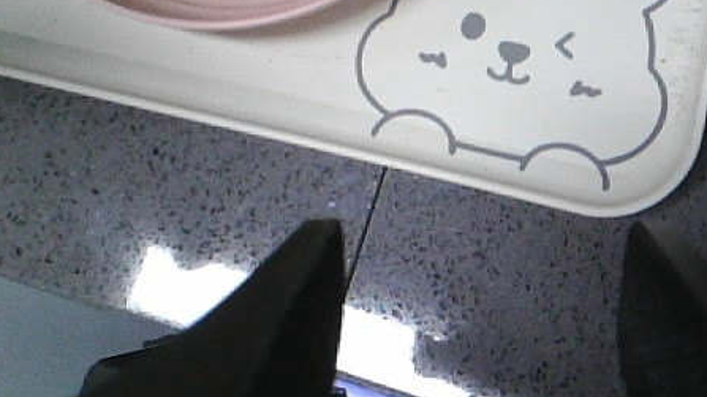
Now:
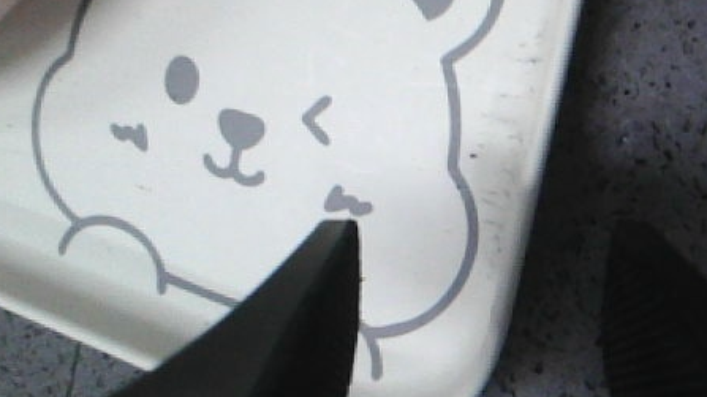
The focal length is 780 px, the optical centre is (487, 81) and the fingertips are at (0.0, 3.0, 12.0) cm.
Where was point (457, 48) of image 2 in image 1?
[652, 5]
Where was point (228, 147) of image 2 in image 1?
[504, 63]
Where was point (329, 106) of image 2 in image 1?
[573, 37]
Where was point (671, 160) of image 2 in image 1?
out of view
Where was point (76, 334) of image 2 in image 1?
[386, 162]
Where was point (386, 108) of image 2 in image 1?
[609, 37]
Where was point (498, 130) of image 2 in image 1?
[678, 46]
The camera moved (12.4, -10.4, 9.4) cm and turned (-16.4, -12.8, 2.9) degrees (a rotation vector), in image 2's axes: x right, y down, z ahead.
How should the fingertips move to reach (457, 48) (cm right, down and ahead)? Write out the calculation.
In image 1: (652, 5)
Lens distortion: small
With the camera's turn undone = (652, 5) rotated by (16.4, 12.8, -2.9) degrees = (858, -266)
Disparity in x = 858 - 457 = 401 px
Pixels from centre = 858 - 487 = 371 px
Depth = (focal length · move right - pixels from centre · move ahead) / disparity = (780 · 12.4 - 371 · 9.4) / 401 = (9672 - 3487.4) / 401 = 6184.6 / 401 = 15.4 cm
Right of the camera = (x - centre x) · depth / focal length = (457 - 487) · 15.4 / 780 = -0.6 cm
Down from the camera = (y - centre y) · depth / focal length = (48 - 81) · 15.4 / 780 = -0.7 cm
From the fingertips = (right, down, depth) - fingertips = (-0.6, -0.7, 15.4) - (0.0, 3.0, 12.0) = (-0.6, -3.7, 3.4) cm
If I closed now, would that point be between the fingertips? no
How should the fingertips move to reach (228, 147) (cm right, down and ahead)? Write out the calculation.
In image 1: (504, 63)
Lens distortion: small
With the camera's turn undone = (504, 63) rotated by (16.4, 12.8, -2.9) degrees = (682, -179)
Disparity in x = 682 - 228 = 454 px
Pixels from centre = 682 - 487 = 195 px
Depth = (focal length · move right - pixels from centre · move ahead) / disparity = (780 · 12.4 - 195 · 9.4) / 454 = (9672 - 1833) / 454 = 7839 / 454 = 17.3 cm
Right of the camera = (x - centre x) · depth / focal length = (228 - 487) · 17.3 / 780 = -5.7 cm
Down from the camera = (y - centre y) · depth / focal length = (147 - 81) · 17.3 / 780 = 1.5 cm
From the fingertips = (right, down, depth) - fingertips = (-5.7, 1.5, 17.3) - (0.0, 3.0, 12.0) = (-5.7, -1.5, 5.3) cm
If I closed now, would that point be between the fingertips? no
